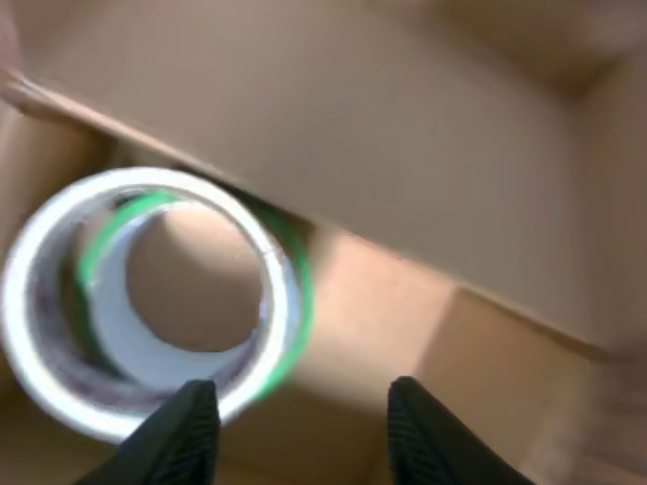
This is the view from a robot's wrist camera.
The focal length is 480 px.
Question: Need the closer of pixel 341,241 and the roll at 34,314 to the camera.
Answer: The roll at 34,314.

Question: distance camera pixel 513,87
Answer: 21.4 centimeters.

Question: Under 31 centimeters from the camera, pixel 385,179?
Answer: Yes.

Question: Tell me the distance between the roll at 34,314 and pixel 341,241.
Answer: 13.4 centimeters.

Question: What's the length of the vector from pixel 566,257 to pixel 513,87?
Answer: 8.8 centimeters.

Question: What's the depth to pixel 566,257?
Answer: 16.4 centimeters.

Question: Camera distance of pixel 174,260?
Answer: 22.1 centimeters.

Question: What depth would a depth sensor at the camera report for pixel 588,235?
Answer: 17.6 centimeters.

